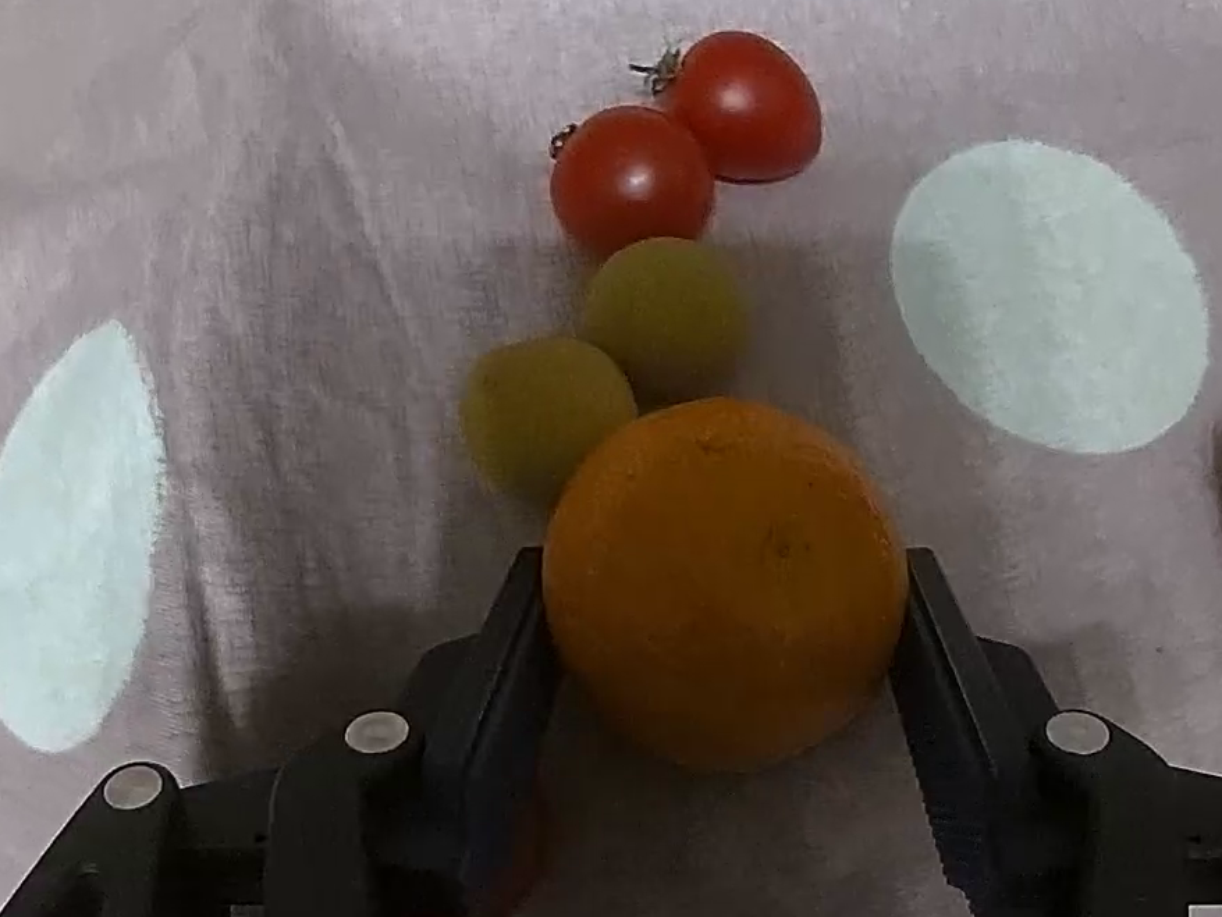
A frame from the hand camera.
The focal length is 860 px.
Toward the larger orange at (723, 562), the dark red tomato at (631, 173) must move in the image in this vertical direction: down.
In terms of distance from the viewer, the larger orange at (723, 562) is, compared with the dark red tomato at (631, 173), closer.
